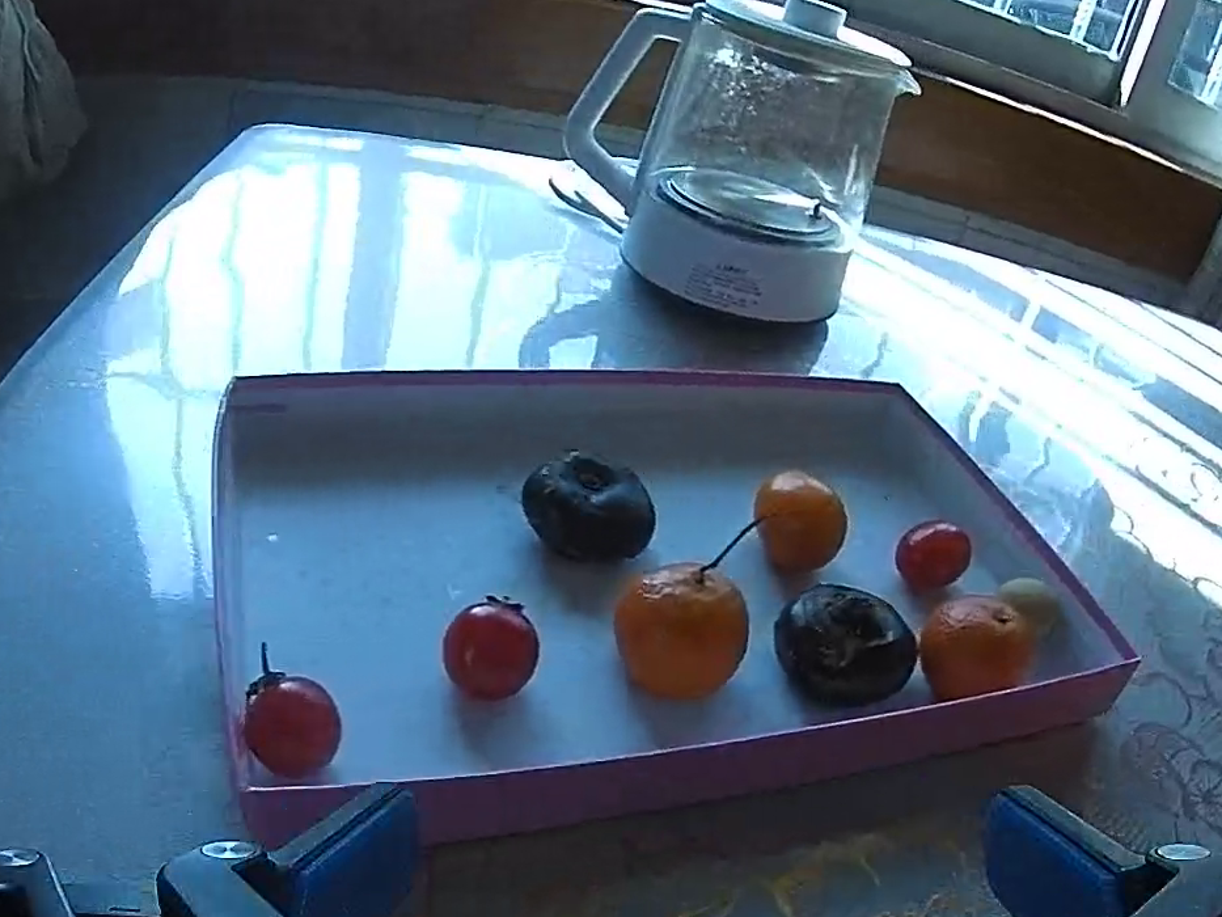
**Looking at this photo, what's the depth of the shallow pink-edged tray at column 367, row 511?**
It's roughly 13.1 inches from the lens.

**I'm curious how wide the small red tomato at column 491, row 641 is.**
Around 1.1 inches across.

